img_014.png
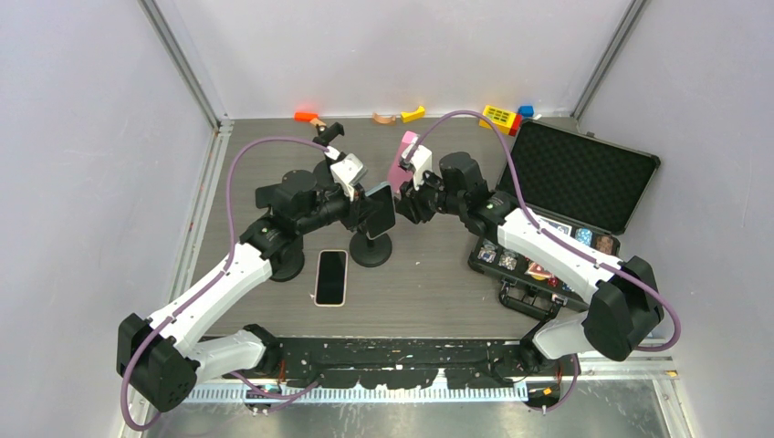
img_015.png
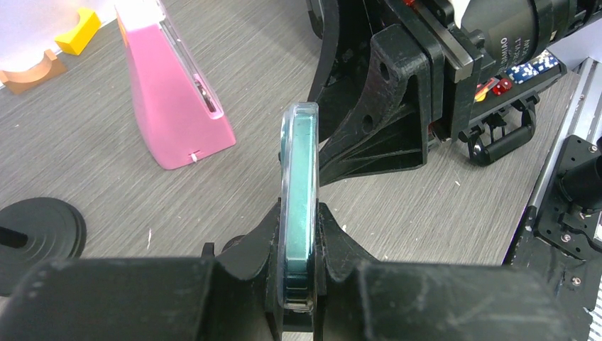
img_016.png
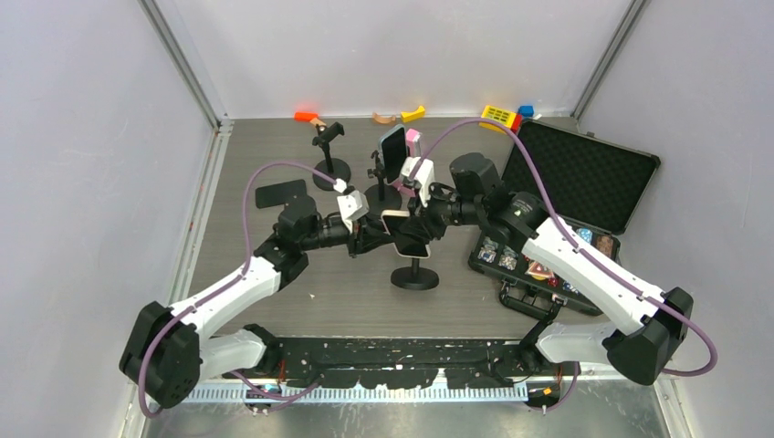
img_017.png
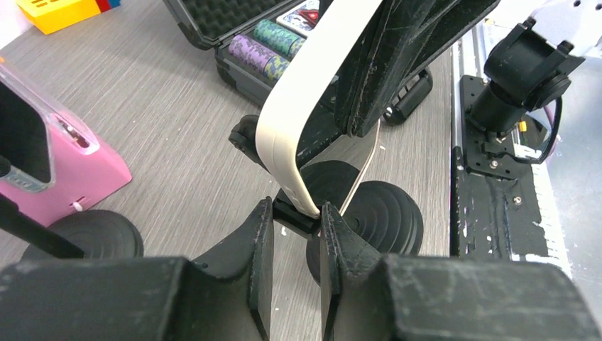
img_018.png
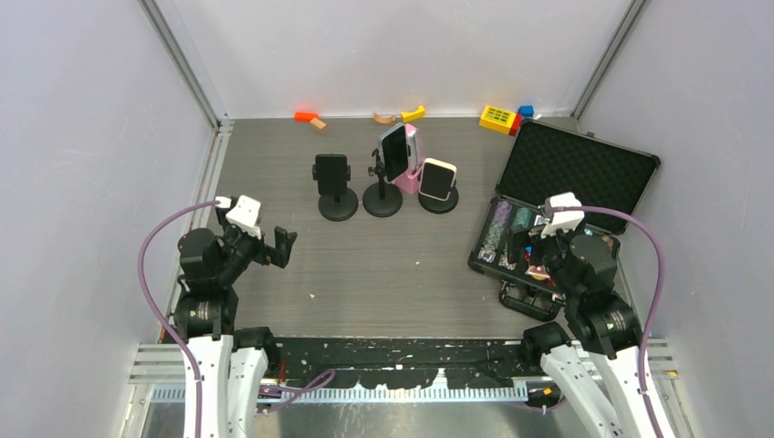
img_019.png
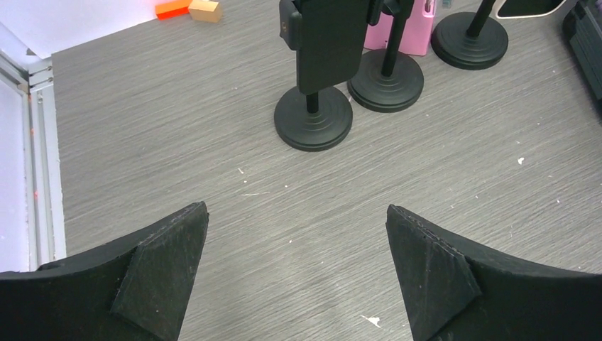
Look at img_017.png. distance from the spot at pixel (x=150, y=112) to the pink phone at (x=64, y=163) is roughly 0.155 m
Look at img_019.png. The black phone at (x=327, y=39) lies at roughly 0.271 m from the camera.
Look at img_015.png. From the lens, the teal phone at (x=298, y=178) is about 0.103 m away.
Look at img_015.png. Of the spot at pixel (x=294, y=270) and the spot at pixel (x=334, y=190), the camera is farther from the spot at pixel (x=334, y=190).
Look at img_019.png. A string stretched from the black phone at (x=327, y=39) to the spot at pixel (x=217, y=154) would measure 0.236 m.
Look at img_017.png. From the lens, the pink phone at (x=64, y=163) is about 0.299 m away.
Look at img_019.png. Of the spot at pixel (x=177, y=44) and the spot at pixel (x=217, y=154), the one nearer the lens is the spot at pixel (x=217, y=154).
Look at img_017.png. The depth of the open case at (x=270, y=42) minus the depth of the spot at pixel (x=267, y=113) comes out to 0.367 m.
